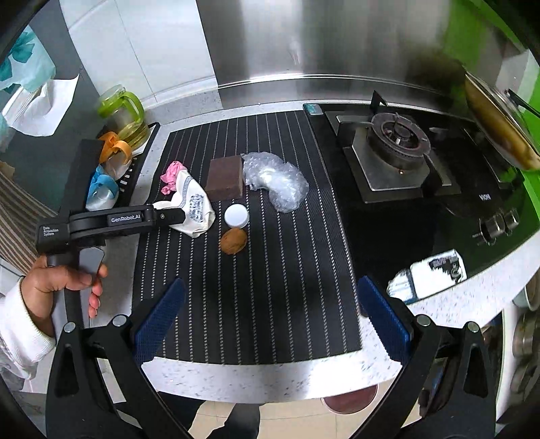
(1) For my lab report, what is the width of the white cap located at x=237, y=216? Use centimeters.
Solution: Close to 3.4cm.
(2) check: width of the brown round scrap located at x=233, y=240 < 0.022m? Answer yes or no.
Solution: No.
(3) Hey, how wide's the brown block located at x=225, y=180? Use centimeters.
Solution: Roughly 5.3cm.
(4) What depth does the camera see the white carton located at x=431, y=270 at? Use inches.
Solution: Roughly 8.3in from the viewpoint.
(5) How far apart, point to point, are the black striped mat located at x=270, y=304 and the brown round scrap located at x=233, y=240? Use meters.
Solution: They're about 0.089m apart.
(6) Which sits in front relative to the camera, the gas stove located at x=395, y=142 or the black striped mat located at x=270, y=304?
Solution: The black striped mat is in front.
